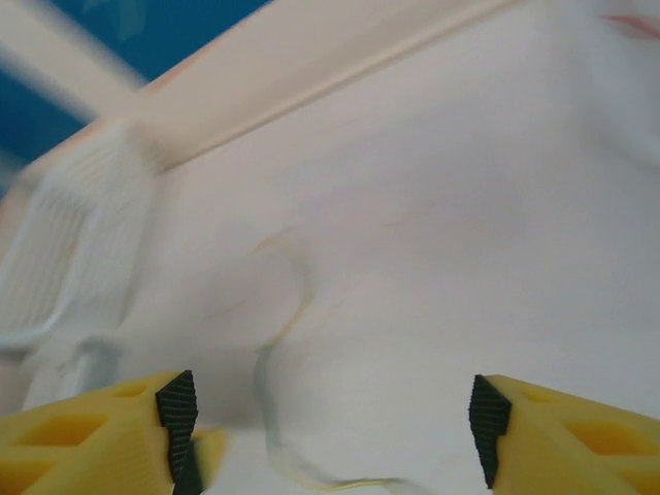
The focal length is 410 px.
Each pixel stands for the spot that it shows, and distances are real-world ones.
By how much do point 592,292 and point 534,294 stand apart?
0.037 metres

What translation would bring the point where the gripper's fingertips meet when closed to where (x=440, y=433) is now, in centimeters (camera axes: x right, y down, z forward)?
(8.2, 10.4, 20.4)

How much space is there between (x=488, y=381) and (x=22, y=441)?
8.6 cm

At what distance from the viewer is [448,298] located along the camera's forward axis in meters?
0.338

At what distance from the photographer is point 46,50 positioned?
1.790 ft

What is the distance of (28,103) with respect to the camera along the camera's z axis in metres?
0.633

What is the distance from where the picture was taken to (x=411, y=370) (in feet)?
1.080

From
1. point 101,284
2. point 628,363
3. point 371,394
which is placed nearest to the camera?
point 628,363

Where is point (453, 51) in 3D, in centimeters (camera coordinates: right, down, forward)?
(14.1, -22.1, 45.3)

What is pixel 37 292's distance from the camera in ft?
2.237

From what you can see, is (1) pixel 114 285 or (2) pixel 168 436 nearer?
(2) pixel 168 436

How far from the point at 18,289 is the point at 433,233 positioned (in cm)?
68.0

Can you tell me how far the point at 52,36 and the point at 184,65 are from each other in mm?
167

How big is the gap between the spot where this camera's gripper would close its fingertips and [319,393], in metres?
0.291

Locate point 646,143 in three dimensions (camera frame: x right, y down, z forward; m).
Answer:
(0.239, -0.078, 0.301)

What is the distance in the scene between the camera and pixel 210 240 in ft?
1.829

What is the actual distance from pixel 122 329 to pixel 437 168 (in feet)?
1.621

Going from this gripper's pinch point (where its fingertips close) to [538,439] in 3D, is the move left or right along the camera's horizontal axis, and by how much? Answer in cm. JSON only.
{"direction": "right", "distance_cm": 3.4}

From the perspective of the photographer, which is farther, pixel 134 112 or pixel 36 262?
pixel 36 262

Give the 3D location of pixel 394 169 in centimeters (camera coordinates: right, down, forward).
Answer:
(7.0, -8.2, 42.9)

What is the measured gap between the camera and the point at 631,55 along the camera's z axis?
1.098 ft

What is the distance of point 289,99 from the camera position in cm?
60.1

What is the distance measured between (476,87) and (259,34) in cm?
28.1

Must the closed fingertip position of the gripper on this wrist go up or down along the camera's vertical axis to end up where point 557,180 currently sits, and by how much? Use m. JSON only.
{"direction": "up", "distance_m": 0.088}

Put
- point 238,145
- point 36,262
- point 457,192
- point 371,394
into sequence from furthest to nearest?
point 36,262
point 238,145
point 457,192
point 371,394

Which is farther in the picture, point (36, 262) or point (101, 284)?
point (36, 262)

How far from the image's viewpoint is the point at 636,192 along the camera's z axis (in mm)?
291
